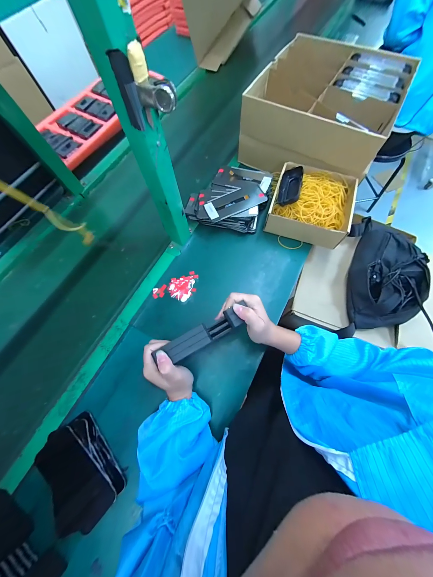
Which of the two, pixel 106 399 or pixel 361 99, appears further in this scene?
pixel 361 99

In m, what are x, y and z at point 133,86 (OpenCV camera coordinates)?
(-0.098, -0.239, 0.236)

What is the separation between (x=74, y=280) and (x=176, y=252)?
276 mm

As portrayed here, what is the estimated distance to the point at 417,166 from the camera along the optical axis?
1695 mm

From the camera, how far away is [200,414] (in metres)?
0.35

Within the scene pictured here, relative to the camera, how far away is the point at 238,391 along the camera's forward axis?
1.399 ft

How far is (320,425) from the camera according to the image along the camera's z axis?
0.22 metres

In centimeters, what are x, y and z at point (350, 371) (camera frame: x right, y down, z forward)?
(23.0, 14.1, 34.1)

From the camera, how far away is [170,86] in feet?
0.76

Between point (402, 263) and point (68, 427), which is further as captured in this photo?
point (402, 263)

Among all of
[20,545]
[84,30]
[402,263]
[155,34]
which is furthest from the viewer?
[155,34]

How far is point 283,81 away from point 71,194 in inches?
27.36

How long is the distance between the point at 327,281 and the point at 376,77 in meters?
0.55

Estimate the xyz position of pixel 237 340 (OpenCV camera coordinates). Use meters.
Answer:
(0.050, 0.121, 0.462)

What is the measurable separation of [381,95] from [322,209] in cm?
32.9

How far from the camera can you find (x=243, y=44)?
0.96 m

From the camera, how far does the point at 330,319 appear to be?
0.52 meters

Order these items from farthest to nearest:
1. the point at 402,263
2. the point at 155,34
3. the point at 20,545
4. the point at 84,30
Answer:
the point at 155,34 > the point at 402,263 > the point at 20,545 > the point at 84,30

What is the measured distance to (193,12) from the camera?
2.591 ft

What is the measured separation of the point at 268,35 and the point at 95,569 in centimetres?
258.1

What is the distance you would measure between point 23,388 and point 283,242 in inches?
29.82

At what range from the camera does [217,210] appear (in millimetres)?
519

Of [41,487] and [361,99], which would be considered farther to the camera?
[361,99]
